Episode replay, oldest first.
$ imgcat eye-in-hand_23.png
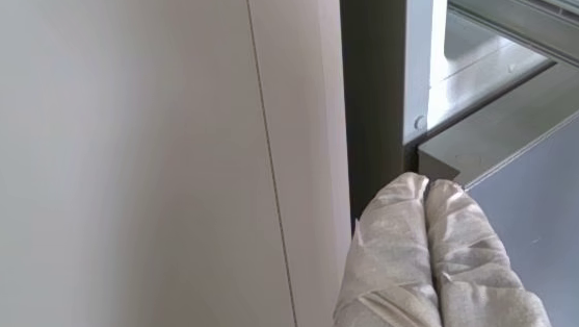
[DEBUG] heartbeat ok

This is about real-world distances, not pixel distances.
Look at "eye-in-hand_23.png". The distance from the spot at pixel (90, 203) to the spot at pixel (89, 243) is 27 millimeters.
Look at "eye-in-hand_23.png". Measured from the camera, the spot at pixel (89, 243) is 399 millimeters away.
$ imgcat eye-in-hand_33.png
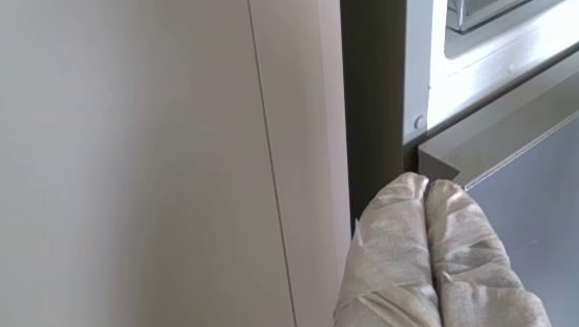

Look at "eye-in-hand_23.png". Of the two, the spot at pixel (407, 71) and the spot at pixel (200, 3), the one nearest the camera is the spot at pixel (200, 3).
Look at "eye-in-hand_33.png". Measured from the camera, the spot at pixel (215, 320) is 502 millimeters away.
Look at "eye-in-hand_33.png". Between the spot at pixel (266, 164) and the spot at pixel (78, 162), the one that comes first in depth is the spot at pixel (78, 162).
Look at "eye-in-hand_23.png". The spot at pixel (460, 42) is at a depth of 519 millimeters.
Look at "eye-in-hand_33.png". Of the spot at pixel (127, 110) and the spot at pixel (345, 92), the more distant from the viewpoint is the spot at pixel (345, 92).
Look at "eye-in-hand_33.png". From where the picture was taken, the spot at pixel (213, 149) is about 425 millimeters away.
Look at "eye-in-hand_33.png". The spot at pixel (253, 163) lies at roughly 451 millimeters from the camera.
